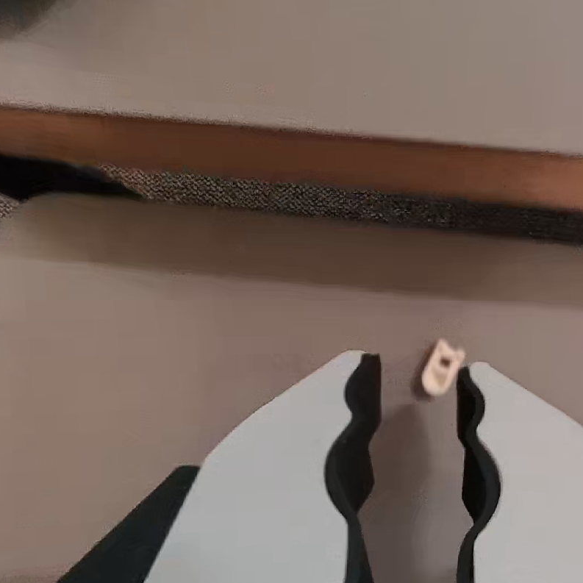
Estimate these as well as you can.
Q1. Depth estimate for the surface at (279, 170), please. Measure in inches. Format: JSON
A1. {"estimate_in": 6.1}

Q2. Find the distance between the surface at (101, 524) and the camera. Measure in inches. Format: JSON
A2. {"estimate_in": 7.3}

Q3. Does the gap between the lens and the surface at (341, 54) exceed 3.4 inches? Format: JSON
A3. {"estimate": true}

Q4. Which object lies further away from the lens, the surface at (158, 230) or the surface at (174, 507)? Format: JSON
A4. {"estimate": "surface at (158, 230)"}

Q5. what depth is the surface at (102, 4) at
Measure in inches. Format: JSON
A5. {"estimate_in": 5.8}

Q6. So how far away from us is the surface at (368, 69) in this picture? Measure in inches. Format: JSON
A6. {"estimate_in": 5.1}

Q7. From the surface at (279, 170), how far is the surface at (158, 230)? Measure in inches. Format: JSON
A7. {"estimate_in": 2.2}

